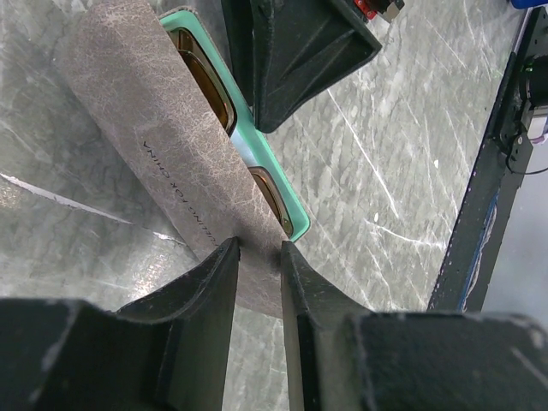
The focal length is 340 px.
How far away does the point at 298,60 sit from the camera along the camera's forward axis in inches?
6.58

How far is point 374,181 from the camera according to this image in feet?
1.00

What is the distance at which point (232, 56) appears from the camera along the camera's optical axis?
0.19 metres

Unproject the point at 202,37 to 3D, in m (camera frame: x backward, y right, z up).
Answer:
(-0.179, -0.038, 0.092)

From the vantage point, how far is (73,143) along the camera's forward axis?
0.569 ft

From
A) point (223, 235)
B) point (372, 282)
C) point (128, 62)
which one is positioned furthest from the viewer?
point (372, 282)

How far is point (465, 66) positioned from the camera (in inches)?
14.49

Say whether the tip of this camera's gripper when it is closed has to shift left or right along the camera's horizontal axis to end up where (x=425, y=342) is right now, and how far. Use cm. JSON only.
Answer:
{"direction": "right", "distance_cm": 2.1}

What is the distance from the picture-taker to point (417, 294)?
36.2 cm

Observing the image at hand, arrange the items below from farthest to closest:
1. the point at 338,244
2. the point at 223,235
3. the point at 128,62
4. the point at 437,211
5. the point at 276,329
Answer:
1. the point at 437,211
2. the point at 338,244
3. the point at 276,329
4. the point at 223,235
5. the point at 128,62

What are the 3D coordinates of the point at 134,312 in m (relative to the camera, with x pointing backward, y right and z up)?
(-0.070, -0.029, -0.022)

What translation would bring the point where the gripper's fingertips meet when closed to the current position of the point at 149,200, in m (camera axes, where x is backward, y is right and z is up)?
(-0.048, -0.067, 0.022)

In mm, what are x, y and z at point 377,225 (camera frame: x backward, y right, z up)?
(-313, 97, -17)

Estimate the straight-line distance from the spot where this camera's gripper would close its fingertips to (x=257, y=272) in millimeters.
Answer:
27

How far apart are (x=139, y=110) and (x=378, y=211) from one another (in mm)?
235

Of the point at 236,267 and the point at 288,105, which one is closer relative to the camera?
the point at 236,267

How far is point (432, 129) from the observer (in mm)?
347

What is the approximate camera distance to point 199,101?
0.460ft

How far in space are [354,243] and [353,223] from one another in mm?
18

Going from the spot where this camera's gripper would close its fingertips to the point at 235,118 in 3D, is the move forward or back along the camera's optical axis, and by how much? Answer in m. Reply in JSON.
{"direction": "forward", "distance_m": 0.045}

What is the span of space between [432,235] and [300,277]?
31.5 cm

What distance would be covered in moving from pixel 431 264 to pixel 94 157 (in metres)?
0.35

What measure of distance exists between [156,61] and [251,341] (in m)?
0.20

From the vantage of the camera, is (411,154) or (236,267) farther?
(411,154)

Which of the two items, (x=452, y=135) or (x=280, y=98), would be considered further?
(x=452, y=135)

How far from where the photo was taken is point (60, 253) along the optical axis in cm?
17.5

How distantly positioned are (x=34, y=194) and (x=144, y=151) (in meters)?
0.07
